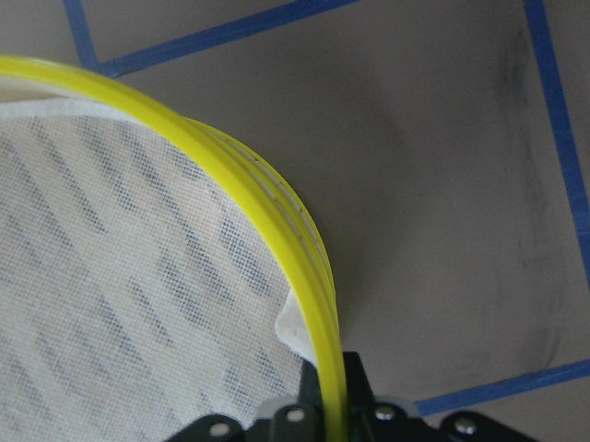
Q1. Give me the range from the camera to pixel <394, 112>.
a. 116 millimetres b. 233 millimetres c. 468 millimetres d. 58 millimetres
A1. b.

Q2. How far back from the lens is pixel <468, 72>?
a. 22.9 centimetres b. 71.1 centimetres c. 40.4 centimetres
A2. a.

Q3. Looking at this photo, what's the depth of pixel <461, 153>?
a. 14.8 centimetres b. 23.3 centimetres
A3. b.

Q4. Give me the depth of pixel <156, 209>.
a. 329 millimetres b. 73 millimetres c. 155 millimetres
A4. c.

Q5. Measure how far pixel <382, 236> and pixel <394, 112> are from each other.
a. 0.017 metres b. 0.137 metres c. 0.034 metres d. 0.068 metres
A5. d.

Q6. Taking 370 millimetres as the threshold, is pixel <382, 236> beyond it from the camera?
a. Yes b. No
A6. b.

